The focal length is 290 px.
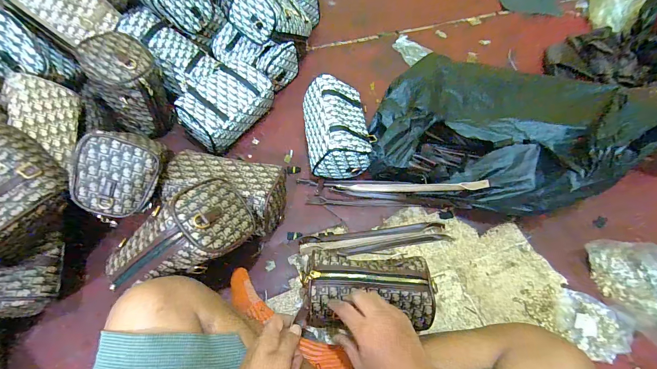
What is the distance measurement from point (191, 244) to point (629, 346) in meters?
0.789

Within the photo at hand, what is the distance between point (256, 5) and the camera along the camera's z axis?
759mm

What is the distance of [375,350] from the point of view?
36.4cm

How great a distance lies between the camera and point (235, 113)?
2.357 feet

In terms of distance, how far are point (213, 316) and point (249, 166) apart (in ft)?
0.930

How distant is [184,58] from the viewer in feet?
2.508

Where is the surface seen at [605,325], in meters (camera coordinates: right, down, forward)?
(0.539, 0.275, 0.571)

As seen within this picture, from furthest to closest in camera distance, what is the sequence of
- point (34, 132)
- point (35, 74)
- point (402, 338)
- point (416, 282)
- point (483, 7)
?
point (483, 7) > point (35, 74) > point (34, 132) > point (416, 282) > point (402, 338)

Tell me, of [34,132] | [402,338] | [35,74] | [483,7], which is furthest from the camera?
[483,7]

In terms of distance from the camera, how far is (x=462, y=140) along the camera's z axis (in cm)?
65.6

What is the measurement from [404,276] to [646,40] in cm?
117.1

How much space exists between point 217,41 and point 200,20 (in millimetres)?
64

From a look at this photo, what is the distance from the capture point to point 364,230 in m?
0.676

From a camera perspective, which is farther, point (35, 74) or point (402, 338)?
point (35, 74)

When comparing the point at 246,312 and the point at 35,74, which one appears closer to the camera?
the point at 246,312

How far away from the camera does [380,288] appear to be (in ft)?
1.511

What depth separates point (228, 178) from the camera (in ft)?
1.837

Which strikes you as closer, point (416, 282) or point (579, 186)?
point (416, 282)

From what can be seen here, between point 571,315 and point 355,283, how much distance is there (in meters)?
0.468

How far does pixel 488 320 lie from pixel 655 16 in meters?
1.137

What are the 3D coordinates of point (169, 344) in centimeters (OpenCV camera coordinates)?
(-19.2, 19.4, 35.5)

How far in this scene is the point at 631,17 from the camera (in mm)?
1096

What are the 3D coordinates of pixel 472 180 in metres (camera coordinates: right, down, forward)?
(0.303, -0.008, 0.616)
